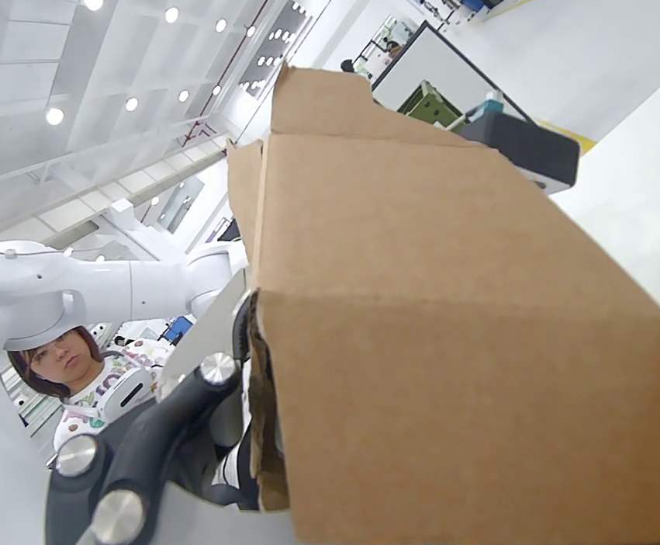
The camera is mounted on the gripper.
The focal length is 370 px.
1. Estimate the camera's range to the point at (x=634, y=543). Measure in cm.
Roughly 5.9 cm from the viewpoint.
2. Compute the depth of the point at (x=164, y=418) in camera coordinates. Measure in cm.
The depth is 7.0 cm.
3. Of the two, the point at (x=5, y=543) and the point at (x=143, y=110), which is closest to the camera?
The point at (x=5, y=543).
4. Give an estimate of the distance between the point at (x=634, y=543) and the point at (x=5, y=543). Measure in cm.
roughly 46.0 cm
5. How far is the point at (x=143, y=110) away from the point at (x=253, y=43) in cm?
Best guess: 209.8 cm.
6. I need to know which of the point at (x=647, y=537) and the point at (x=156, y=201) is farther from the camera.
Looks like the point at (x=156, y=201).
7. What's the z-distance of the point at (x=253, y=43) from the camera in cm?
That's 569.0 cm.
